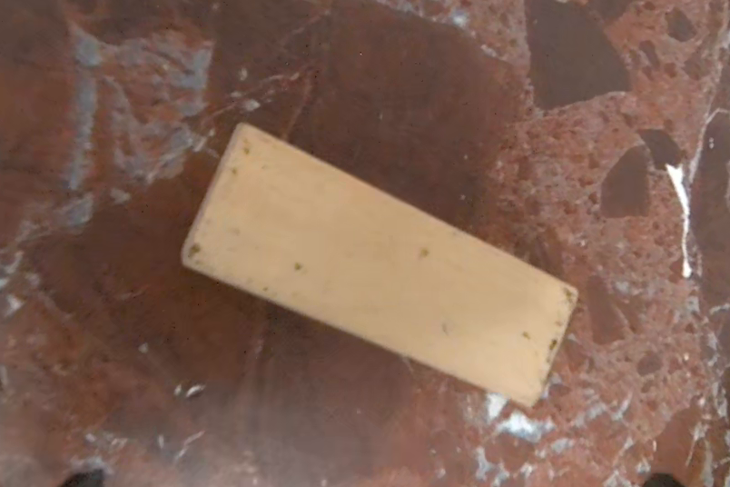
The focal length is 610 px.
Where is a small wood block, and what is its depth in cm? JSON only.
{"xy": [300, 233], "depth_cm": 10.8}
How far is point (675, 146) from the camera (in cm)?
15.1
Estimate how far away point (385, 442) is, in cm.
13.1
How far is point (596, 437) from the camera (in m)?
0.148
